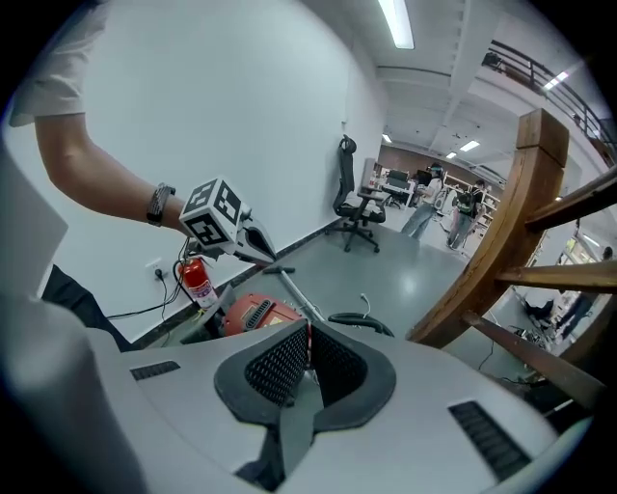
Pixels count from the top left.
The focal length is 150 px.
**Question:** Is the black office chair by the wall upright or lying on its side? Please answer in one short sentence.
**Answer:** The black office chair is upright.

**Question:** distance the vacuum cleaner @ (252, 314) and the surface at (393, 205)
In meters, please. Number only.
**Answer:** 5.80

**Question:** Verify: the surface at (341, 207) has smaller depth from the camera than the vacuum cleaner @ (252, 314).
**Answer:** No

**Question:** What is the true 3D distance from the surface at (380, 121) to the surface at (370, 184) in meters? Number only.
**Answer:** 1.68

**Question:** What is the depth value of the surface at (263, 125) in meters? Number only.
**Answer:** 0.66

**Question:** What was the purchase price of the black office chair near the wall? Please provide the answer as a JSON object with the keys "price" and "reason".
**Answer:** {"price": null, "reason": "The purchase price of the chair cannot be determined from the photo."}

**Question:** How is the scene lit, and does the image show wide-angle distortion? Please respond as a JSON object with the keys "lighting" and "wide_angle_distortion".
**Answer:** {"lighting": "bright indoor lighting with ceiling lights", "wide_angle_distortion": true}

